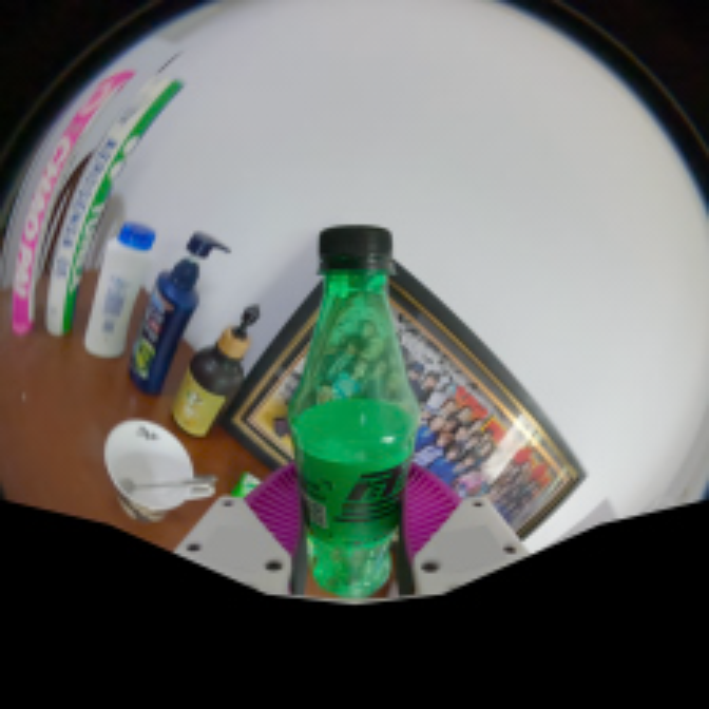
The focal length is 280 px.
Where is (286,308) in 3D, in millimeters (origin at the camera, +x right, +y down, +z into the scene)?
(-112, -73, 438)

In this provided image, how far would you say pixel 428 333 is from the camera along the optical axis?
36.9 centimetres

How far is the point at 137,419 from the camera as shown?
0.281 metres

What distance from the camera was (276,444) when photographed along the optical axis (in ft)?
1.301

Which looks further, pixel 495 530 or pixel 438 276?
pixel 438 276

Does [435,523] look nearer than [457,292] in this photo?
Yes

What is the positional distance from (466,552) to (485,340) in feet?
1.293

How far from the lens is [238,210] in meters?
0.408

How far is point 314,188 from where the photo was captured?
38.6 cm

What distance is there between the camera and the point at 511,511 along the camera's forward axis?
39.8cm

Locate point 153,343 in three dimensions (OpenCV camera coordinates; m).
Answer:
(-0.259, -0.013, 0.286)

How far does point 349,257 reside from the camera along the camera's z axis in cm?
8.9

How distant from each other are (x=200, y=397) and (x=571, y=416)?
2.090 ft

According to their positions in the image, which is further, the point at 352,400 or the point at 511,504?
the point at 511,504

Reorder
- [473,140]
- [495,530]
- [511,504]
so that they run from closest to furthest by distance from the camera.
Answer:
[495,530], [473,140], [511,504]

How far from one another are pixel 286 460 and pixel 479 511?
0.358 meters

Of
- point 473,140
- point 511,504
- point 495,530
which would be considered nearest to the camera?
point 495,530

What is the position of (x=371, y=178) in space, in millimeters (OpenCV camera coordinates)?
(27, -274, 372)

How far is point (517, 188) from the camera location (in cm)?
33.9

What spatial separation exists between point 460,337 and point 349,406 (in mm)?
294

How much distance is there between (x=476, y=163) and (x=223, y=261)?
1.534 ft

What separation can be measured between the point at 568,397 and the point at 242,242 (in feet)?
2.177

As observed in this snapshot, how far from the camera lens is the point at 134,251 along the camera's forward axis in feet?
0.793
